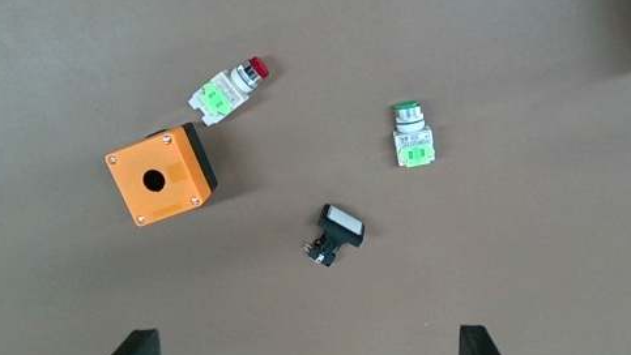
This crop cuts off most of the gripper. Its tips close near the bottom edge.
Along its own axes, the gripper should go toward the green-capped button @ column 412, row 136 by 77 mm right and 43 mm up.
Relative to where the jaws point in the wrist view, the red button @ column 230, row 86 is 93 mm up.
Measured sideways from the fingers, the position of the red button @ column 230, row 86 is 104 mm left.
The approach depth from the fingertips to the red button @ column 230, row 86 is about 347 mm.
Projected onto the approach axis, the distance from the fingertips to the small black switch @ column 335, row 234 comes to 357 mm.
For the fingertips to be even with the green-capped button @ column 412, row 136, the arm must advance 353 mm.
